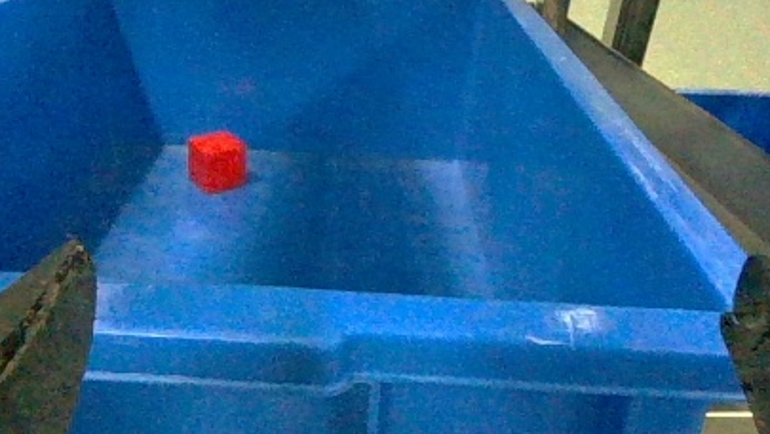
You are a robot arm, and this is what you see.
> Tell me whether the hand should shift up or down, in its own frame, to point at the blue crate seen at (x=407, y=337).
Down.
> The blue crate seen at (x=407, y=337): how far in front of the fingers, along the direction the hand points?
~5.3 cm.
